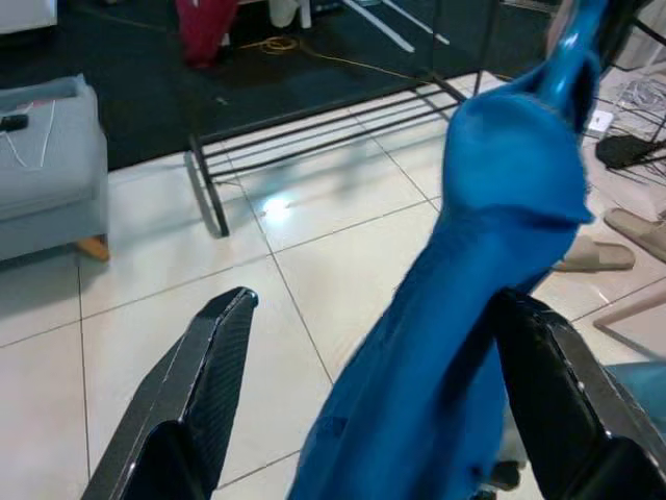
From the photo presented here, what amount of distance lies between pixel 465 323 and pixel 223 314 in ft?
0.167

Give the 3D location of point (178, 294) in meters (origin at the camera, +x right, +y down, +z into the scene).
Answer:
(-0.399, 0.115, 1.073)

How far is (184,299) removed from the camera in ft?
3.487

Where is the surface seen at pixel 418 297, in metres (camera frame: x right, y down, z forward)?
(0.018, 0.011, 0.092)

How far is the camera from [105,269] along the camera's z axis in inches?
43.13

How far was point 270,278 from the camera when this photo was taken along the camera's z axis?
1.115 metres

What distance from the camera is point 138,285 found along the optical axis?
42.04 inches

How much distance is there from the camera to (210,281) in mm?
1101

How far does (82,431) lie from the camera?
86.6 centimetres

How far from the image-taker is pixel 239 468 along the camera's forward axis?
83.6cm

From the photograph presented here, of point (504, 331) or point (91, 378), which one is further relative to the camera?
point (91, 378)

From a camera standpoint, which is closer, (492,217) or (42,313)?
(492,217)

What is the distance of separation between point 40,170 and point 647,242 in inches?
61.36

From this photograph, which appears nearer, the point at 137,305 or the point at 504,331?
the point at 504,331

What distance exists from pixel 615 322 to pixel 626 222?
1.199 ft

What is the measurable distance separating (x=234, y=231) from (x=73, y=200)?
40.8 centimetres

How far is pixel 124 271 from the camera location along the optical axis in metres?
1.090

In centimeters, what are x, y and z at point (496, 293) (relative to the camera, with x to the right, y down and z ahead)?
(3.6, 1.0, 9.3)

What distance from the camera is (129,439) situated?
64mm

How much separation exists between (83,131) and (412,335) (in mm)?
1159

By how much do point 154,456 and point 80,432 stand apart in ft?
3.298
